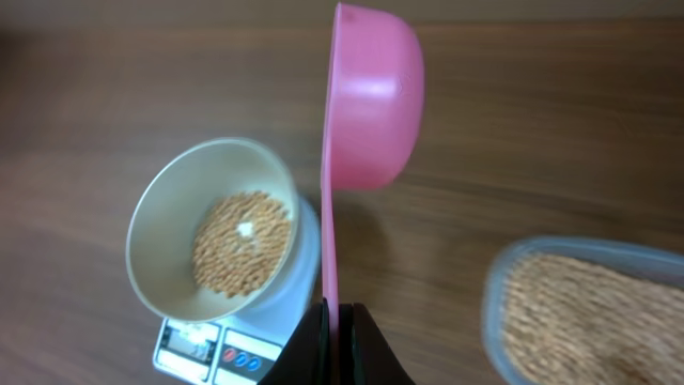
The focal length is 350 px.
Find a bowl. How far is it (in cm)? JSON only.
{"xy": [229, 166], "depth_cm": 35.9}
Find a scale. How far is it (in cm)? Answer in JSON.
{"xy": [221, 352], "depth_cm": 34.4}
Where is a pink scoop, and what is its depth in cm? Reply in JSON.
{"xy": [376, 76], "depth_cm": 11.1}
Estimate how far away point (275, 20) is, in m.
0.522
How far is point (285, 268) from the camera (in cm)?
29.6
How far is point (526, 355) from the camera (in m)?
0.242
